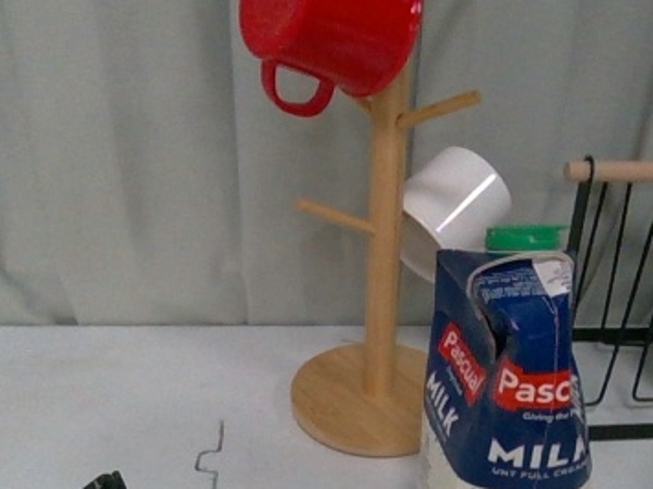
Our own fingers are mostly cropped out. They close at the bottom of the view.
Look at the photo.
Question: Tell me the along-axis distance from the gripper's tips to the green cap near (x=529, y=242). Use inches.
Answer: 7.7 inches

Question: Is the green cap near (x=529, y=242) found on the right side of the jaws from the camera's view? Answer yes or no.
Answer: Yes

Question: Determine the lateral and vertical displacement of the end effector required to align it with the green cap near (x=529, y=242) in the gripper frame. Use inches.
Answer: Right 2.5 inches, then down 1.9 inches

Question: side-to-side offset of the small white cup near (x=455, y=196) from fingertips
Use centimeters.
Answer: Right 6.0 centimeters

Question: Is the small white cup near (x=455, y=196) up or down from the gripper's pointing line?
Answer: Down

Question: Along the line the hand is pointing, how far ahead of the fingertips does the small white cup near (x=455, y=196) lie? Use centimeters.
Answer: 36.7 centimeters

